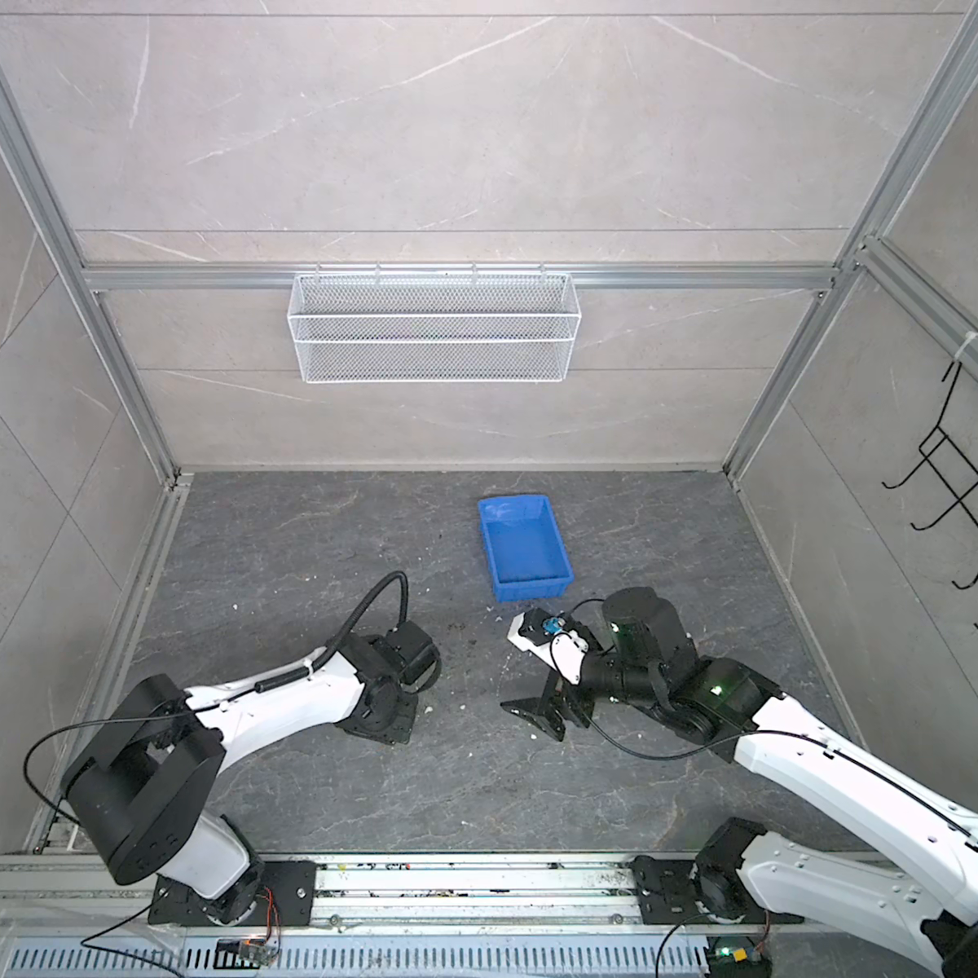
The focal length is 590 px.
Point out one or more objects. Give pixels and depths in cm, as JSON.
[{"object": "white wire mesh basket", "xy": [521, 332], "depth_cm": 90.5}, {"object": "aluminium base rail", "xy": [321, 912], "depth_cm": 73.1}]
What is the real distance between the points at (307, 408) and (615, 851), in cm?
89.6
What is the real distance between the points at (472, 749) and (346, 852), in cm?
22.0
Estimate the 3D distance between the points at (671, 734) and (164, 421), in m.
1.074
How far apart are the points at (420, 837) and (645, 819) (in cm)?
30.8
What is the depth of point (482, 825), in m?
0.806
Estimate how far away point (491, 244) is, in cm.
91.6
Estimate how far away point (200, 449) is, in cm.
122.7
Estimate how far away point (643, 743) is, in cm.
87.7
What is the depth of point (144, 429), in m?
1.157
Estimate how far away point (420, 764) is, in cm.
85.7
